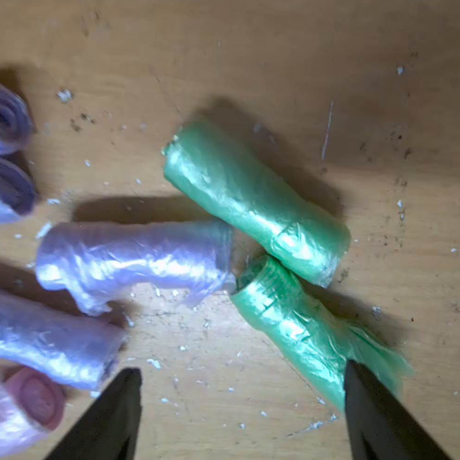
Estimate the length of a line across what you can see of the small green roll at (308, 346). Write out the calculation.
Physical size: about 3.5 cm
Endpoints: (294, 366), (333, 315)
Size in the image = sqrt((333 - 294)^2 + (366 - 315)^2) = 64 px
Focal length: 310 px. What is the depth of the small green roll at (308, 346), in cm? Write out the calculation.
Depth = focal length * physical size / size in the image = 310 * 3.5 / 64 = 17.0 cm
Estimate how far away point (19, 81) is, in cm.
18.9
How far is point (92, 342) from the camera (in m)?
0.186
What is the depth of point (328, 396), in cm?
18.1
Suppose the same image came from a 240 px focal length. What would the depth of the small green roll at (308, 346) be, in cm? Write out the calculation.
Depth = focal length * physical size / size in the image = 240 * 3.5 / 64 = 13.1 cm
